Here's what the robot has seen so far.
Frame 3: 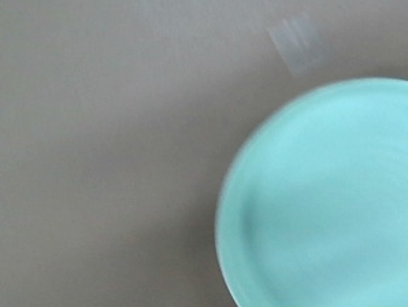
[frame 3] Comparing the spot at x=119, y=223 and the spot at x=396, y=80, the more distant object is the spot at x=119, y=223.
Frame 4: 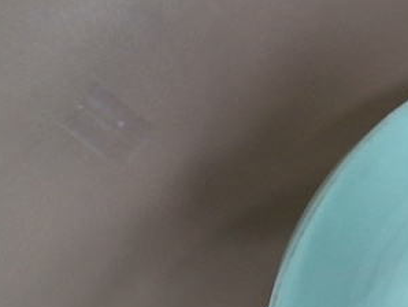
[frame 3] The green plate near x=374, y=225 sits 301 mm from the camera.
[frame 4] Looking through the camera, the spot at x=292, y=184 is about 219 mm away.
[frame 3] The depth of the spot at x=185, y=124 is 311 mm.
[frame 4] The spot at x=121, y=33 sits 205 mm from the camera.
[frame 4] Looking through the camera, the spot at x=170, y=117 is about 213 mm away.
